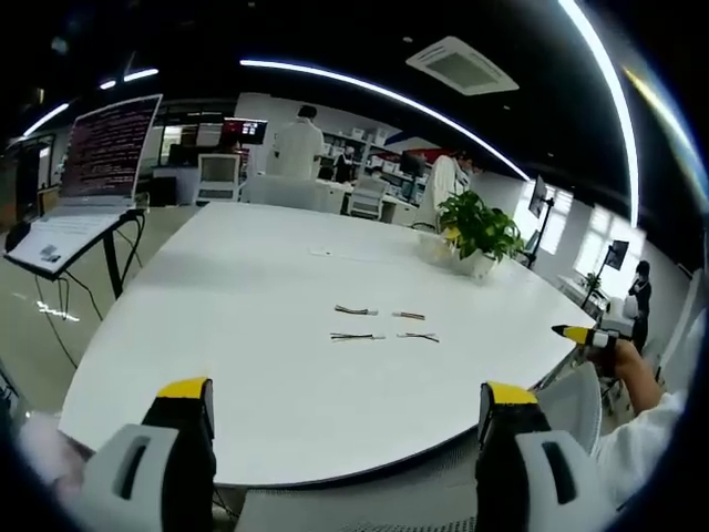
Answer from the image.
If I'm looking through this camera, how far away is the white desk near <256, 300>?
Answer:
16.5 in.
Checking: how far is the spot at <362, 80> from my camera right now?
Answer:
117.8 in.
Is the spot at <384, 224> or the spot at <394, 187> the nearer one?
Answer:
The spot at <384, 224>.
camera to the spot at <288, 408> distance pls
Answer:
9.6 in.
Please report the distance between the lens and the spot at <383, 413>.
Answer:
10.5 in.
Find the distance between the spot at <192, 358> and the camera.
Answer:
10.1 in.
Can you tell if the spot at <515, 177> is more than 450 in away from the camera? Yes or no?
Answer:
No.
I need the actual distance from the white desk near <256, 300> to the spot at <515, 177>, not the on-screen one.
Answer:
279.2 in.
